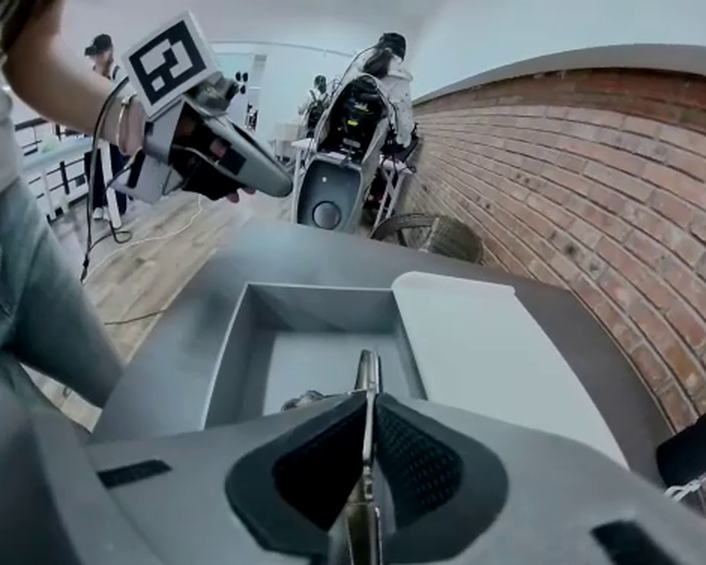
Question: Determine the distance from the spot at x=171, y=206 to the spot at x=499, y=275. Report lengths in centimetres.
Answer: About 270.3 centimeters.

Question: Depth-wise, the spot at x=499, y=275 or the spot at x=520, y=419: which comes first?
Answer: The spot at x=520, y=419.

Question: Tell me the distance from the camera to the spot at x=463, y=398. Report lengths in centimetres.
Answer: About 12.0 centimeters.

